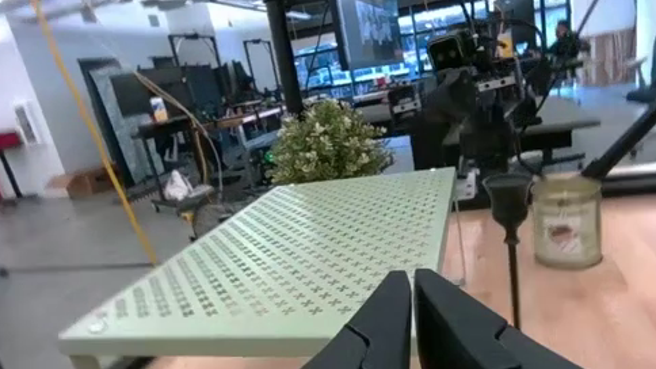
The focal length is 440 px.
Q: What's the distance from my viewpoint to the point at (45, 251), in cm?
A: about 401.3 cm
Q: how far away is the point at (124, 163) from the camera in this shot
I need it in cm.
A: about 531.0 cm
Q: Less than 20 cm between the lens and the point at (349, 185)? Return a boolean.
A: false
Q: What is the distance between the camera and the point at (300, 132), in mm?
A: about 669 mm
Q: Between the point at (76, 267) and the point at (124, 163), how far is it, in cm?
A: about 208.1 cm
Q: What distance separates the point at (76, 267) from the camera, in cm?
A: about 347.4 cm
